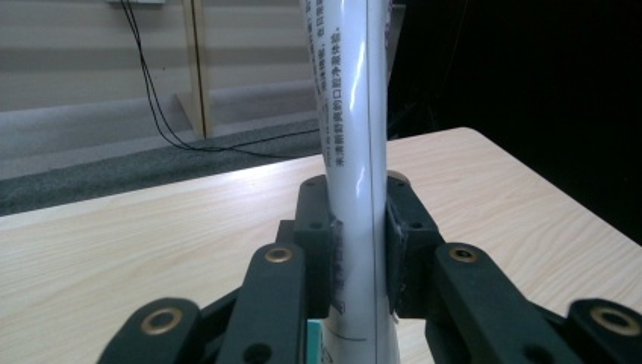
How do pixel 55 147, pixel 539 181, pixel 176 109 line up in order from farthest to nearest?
pixel 176 109
pixel 55 147
pixel 539 181

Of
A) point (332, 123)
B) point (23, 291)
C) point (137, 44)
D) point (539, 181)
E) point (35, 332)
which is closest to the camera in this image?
point (332, 123)

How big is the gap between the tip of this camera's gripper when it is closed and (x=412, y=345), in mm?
227

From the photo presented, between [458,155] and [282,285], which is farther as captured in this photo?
[458,155]

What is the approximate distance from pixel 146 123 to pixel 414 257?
175.6cm

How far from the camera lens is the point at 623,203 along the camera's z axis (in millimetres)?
895

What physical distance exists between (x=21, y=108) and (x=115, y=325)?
125.5cm

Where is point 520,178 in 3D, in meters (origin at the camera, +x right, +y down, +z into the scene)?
(0.303, -0.006, 0.498)

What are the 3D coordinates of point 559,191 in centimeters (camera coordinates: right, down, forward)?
(35.5, 1.4, 48.6)

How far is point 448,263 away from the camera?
6.9 centimetres

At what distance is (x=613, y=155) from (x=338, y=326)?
1117 millimetres

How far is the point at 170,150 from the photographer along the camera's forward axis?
1.470m

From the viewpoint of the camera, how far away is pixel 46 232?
31.3 cm

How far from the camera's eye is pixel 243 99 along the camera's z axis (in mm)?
1765

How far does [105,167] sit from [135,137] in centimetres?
22.0

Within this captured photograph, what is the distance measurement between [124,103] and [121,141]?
0.293 meters

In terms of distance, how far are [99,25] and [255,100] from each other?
815mm

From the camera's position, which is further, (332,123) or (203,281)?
(203,281)

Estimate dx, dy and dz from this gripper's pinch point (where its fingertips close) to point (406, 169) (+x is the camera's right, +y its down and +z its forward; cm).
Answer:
(11.3, -2.6, 36.1)

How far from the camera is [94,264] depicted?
0.296 meters

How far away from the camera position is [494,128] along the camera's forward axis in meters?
1.132

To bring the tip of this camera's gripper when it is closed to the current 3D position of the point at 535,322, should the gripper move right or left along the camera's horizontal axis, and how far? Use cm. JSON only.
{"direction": "right", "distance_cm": 2.5}

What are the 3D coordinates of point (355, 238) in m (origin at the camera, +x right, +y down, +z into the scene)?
(0.009, 0.015, 0.085)

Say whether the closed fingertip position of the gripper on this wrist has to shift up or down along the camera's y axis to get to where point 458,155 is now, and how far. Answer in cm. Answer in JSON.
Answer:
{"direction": "up", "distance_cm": 5.0}

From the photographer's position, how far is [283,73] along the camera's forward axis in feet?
5.051

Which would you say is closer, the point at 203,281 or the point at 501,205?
the point at 203,281

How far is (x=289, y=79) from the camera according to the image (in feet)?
5.159
